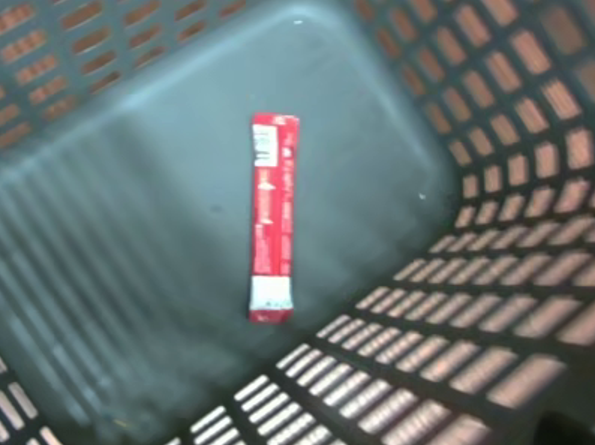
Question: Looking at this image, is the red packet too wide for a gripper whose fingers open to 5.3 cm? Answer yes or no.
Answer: no

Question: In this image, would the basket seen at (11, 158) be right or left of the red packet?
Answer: left

